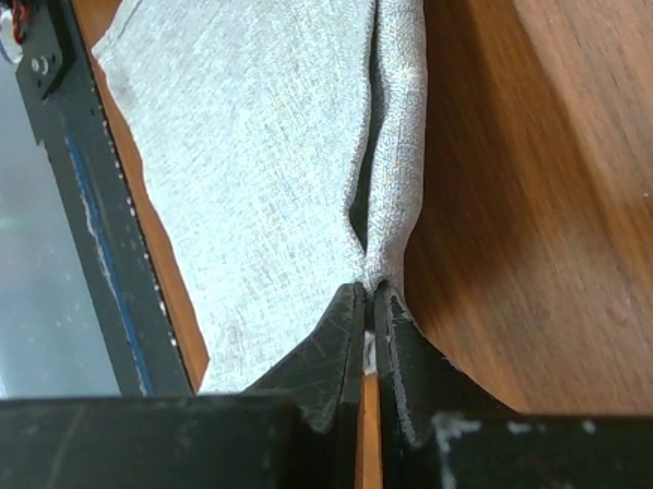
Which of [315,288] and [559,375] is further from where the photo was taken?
[315,288]

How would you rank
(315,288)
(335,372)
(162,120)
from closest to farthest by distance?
(335,372) → (315,288) → (162,120)

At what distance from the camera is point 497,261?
20.0 cm

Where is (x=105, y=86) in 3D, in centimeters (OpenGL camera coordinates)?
(-14.8, 10.7, -40.8)

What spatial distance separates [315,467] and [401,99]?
14.9cm

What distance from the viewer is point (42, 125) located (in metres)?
0.493

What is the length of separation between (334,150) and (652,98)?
122mm

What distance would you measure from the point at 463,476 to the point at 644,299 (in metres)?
0.158

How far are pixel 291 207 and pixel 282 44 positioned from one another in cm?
7.1

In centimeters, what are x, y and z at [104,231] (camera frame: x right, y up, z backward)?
(-16.3, 1.0, -45.0)

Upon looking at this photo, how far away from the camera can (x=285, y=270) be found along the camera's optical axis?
0.281m

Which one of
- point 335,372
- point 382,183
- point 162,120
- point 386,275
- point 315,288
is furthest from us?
point 162,120

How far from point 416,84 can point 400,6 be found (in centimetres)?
2.7

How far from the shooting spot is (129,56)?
361mm

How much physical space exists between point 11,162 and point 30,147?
64mm

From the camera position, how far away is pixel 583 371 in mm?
184

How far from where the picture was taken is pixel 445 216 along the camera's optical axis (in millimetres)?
213

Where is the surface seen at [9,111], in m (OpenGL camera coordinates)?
(-0.285, 0.120, -0.551)

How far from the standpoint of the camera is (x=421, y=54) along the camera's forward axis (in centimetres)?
18.4

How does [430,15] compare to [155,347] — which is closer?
[430,15]

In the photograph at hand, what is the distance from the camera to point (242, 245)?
30.7 cm

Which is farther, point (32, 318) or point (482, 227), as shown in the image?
point (32, 318)

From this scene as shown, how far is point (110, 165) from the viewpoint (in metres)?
0.422
